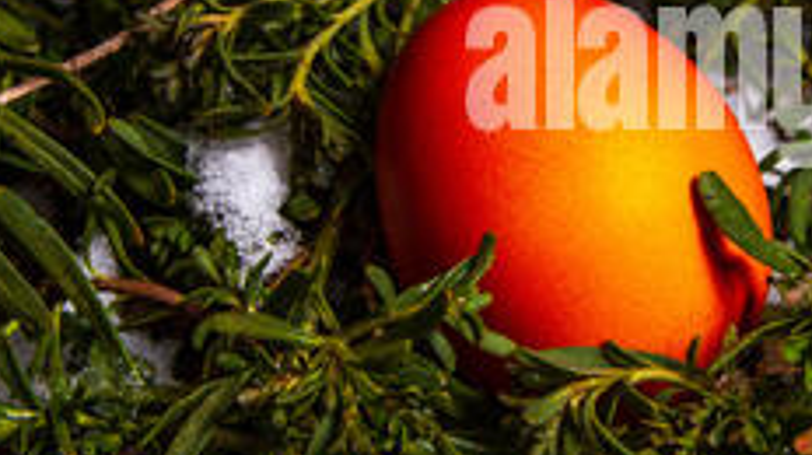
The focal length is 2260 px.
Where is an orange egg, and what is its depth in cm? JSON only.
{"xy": [568, 173], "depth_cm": 27.5}
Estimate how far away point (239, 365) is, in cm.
26.9
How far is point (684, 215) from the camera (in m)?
0.28
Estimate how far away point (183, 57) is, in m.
0.29
